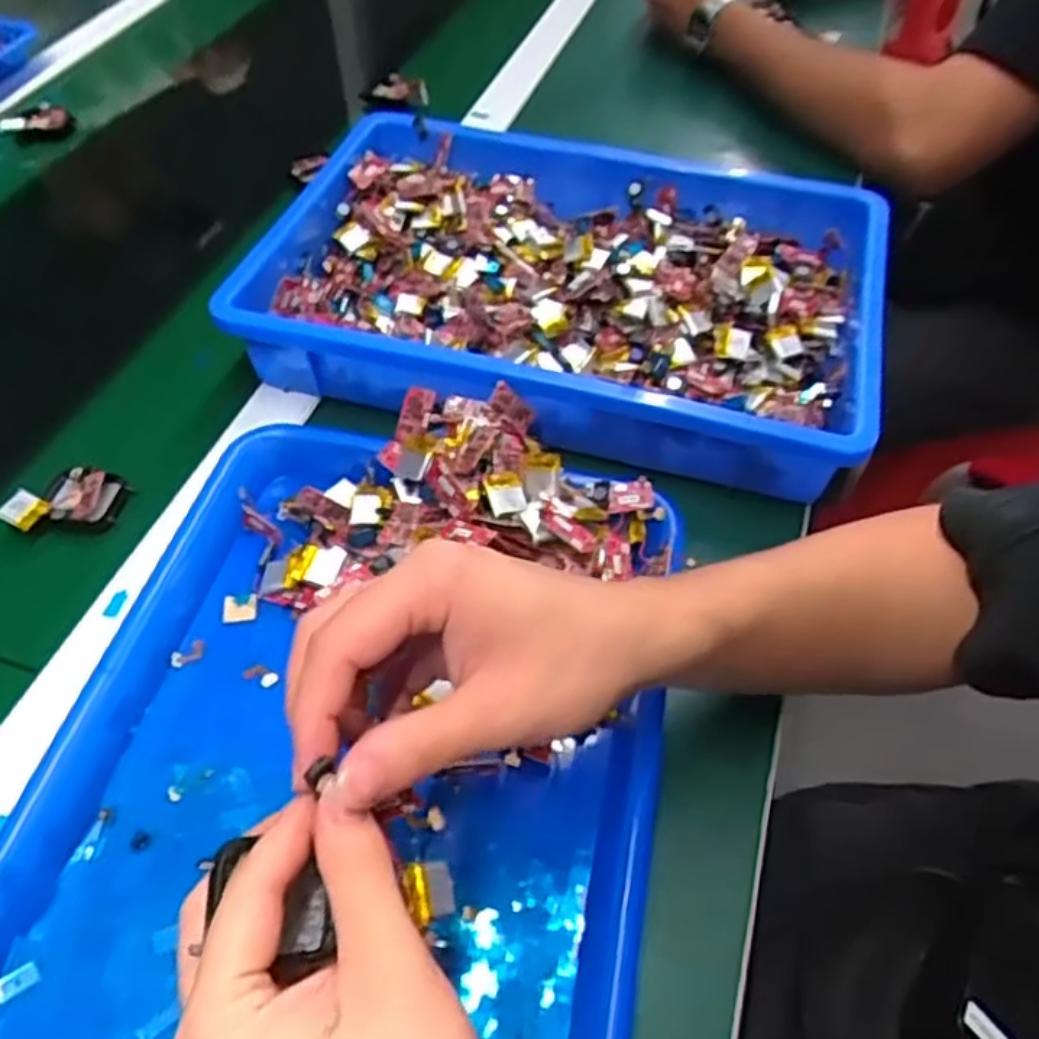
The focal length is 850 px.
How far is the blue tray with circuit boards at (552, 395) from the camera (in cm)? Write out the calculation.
Edges: (213, 293), (877, 438)
True size: about 44.1 cm
Size in the image = sqrt((877 - 213)^2 + (438 - 293)^2) = 680 px
Distance from the camera = focal length * true size / size in the image = 850 * 44.1 / 680 = 55.1 cm
